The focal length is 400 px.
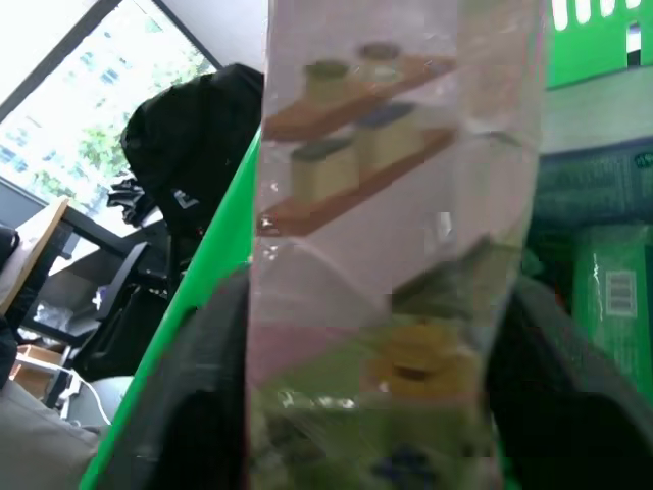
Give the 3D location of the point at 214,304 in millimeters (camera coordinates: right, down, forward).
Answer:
(-20, 11, 73)

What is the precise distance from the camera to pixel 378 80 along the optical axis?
0.064 m

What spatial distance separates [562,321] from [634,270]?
128 mm

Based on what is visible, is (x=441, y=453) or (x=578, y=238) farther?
(x=578, y=238)

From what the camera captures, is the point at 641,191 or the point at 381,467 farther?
the point at 641,191

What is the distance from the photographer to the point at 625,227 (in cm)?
17.9

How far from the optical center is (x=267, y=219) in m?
0.064

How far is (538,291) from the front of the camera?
77mm

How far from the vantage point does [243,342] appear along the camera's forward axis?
0.066 metres

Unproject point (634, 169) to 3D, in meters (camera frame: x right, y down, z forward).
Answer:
(0.134, -0.033, 0.173)

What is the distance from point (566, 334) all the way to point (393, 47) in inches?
2.21

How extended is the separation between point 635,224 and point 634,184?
0.018 metres

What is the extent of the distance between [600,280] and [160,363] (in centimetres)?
18.0

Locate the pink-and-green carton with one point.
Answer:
(394, 204)

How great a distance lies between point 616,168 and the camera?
17.8 centimetres

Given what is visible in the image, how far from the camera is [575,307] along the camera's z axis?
0.172 meters

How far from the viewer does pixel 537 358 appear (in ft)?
0.213
